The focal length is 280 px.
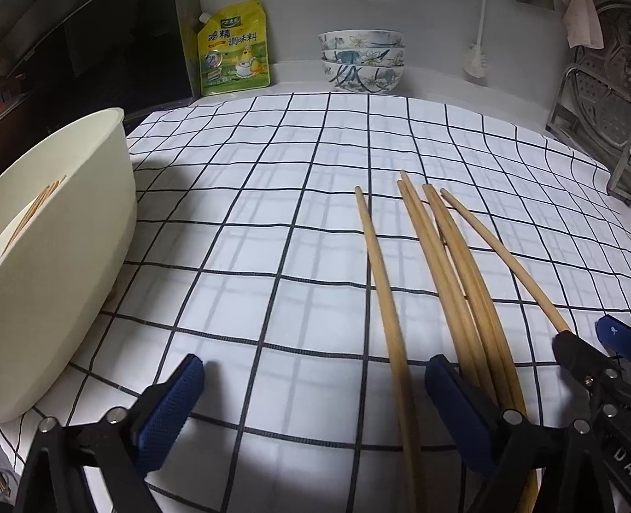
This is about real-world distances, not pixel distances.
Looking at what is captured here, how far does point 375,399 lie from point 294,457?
4.1 centimetres

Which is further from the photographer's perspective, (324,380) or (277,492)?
(324,380)

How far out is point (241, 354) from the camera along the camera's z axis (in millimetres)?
118

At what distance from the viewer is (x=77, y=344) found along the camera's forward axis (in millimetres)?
106

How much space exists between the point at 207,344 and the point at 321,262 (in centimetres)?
7.4

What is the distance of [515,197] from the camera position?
20.1cm

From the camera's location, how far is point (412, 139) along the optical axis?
0.258 m

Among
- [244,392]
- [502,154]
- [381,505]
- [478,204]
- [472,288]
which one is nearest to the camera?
[381,505]

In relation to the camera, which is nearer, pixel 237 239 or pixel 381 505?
pixel 381 505

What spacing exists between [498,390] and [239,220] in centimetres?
17.8

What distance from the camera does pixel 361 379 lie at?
0.110 meters

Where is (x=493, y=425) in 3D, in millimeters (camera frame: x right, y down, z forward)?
(51, 47, 58)

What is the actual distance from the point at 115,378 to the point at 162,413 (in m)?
0.068

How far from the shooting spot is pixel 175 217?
18.6 cm

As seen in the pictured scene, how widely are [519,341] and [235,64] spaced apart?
523 millimetres

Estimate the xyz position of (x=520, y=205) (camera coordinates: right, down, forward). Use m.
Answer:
(0.175, -0.047, 0.193)

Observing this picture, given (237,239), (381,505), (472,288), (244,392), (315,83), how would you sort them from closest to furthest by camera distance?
(381,505)
(244,392)
(472,288)
(237,239)
(315,83)

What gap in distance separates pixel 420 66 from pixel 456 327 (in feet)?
1.509

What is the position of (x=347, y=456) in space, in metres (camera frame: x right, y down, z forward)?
(0.012, 0.076, 0.088)

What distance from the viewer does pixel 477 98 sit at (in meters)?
0.389

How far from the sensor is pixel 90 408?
3.64 inches

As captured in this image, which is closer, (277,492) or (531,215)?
(277,492)

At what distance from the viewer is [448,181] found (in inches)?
8.27
